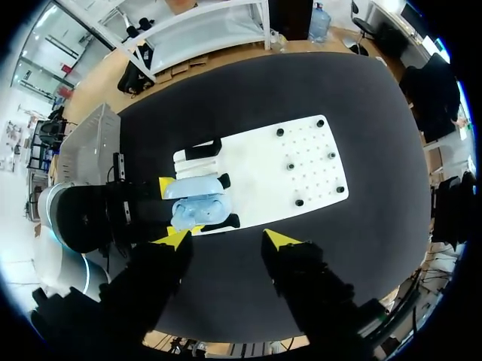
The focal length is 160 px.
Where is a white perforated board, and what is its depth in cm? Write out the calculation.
Position in the image: (265, 191)
Edge pixels: (249, 130), (273, 221)
Span in pixels = √((273 - 249)² + (221 - 130)²) = 94 px
Actual span ≈ 15.9 cm
Depth = focal length · actual span / span in pixels = 160 · 15.9 / 94 = 27.1 cm
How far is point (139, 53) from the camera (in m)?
0.949
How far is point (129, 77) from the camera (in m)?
1.114
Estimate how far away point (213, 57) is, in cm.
115.7
